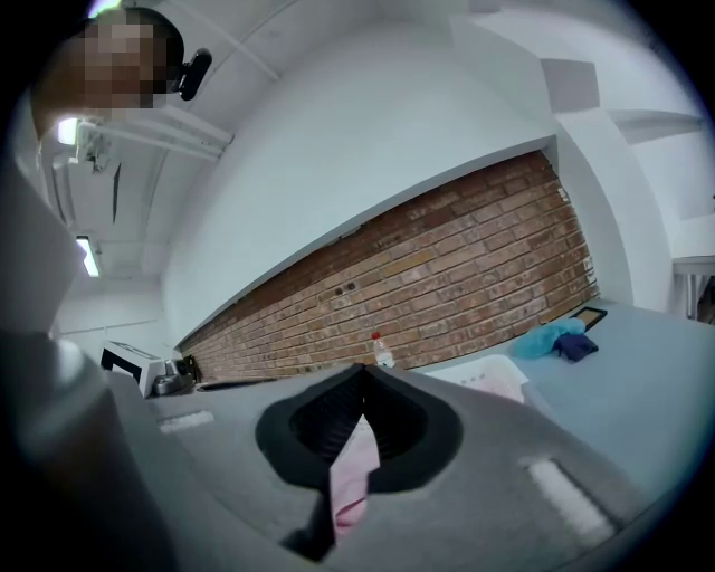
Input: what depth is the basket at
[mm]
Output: The depth is 206 mm.
